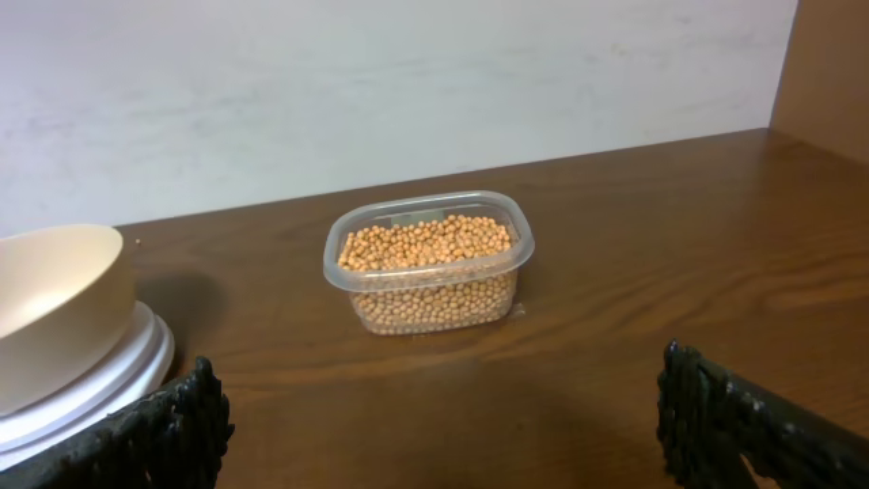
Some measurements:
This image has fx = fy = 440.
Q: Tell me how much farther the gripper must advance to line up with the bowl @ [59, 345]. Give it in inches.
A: Approximately 5.7 in.
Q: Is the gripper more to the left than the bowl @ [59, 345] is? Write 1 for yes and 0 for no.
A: 0
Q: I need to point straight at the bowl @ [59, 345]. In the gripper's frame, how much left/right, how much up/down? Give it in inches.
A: 9.0 in to the left, 3.9 in down.
